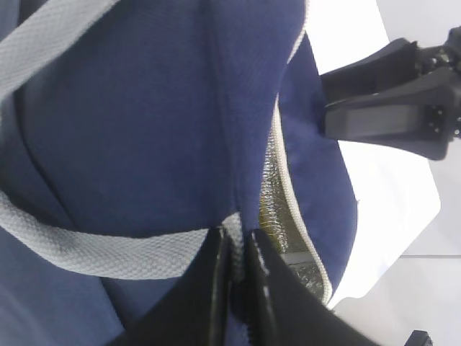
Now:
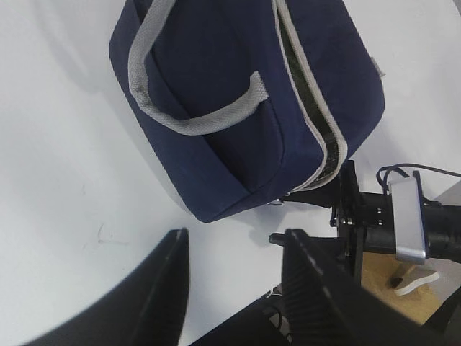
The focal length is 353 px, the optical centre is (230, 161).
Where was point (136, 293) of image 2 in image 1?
on the gripper
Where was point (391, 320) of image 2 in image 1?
on the gripper
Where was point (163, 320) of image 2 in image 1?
on the gripper
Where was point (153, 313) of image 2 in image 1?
on the gripper
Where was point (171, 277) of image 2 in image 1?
on the gripper
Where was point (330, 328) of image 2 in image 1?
on the gripper
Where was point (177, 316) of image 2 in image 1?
on the gripper
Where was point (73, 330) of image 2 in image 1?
on the gripper
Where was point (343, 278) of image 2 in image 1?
on the gripper
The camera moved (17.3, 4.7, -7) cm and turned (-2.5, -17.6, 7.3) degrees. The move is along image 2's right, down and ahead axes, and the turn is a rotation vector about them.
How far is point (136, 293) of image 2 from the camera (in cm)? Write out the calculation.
Match in image 1: it moves with the camera, so can't triangulate
Depth by eye ~ 7.9 cm
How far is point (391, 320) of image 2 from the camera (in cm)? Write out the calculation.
Match in image 1: it moves with the camera, so can't triangulate
Depth by eye ~ 6.8 cm
